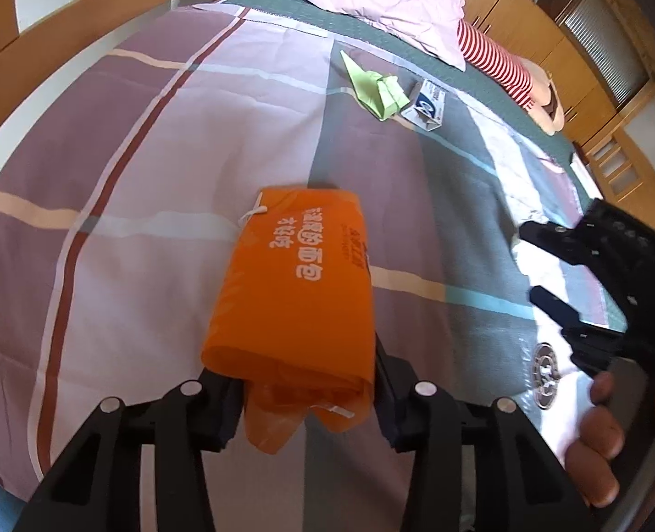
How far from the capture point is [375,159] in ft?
0.785

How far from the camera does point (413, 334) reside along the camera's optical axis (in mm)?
184

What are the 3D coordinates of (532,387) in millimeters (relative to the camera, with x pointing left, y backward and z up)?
(-215, -214, -124)

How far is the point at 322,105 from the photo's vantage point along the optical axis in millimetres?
247

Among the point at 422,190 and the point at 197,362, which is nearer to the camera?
the point at 197,362

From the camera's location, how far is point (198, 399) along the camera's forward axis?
69 mm

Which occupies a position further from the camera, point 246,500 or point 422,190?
point 422,190

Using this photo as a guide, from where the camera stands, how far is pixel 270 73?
0.806 ft

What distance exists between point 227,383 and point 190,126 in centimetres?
19.6

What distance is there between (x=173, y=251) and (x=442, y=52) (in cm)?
72.6

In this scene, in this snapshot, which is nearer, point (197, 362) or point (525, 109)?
point (197, 362)

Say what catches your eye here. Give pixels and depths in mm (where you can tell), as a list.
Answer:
- orange plastic bag [300,291]
- box [426,106]: 295 mm
- green paper [375,87]

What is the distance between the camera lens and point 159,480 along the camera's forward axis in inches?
1.53

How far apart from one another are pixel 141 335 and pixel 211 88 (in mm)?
221

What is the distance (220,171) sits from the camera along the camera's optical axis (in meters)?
0.177

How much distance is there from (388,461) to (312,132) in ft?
0.836

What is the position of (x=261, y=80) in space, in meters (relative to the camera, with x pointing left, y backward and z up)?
(0.064, -0.235, 0.188)

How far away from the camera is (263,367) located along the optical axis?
0.252ft
